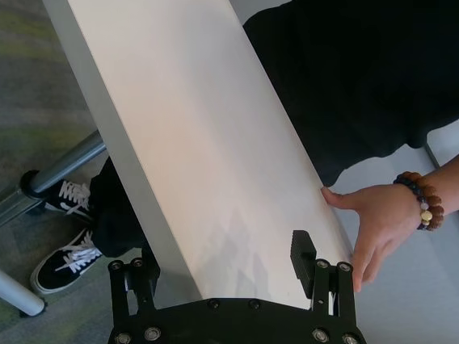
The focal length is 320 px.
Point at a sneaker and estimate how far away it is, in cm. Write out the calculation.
Location: (69, 262)
Endpoints: (55, 251), (76, 279)
Span in pixels = sqrt((76 - 55)**2 + (279 - 251)**2) = 35 px
Real span ~ 9.9 cm
Distance from the camera = focal length * real span / span in pixels = 320 * 9.9 / 35 = 90.5 cm
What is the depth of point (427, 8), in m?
0.42
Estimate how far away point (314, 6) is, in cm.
53.5
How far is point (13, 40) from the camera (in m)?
1.11
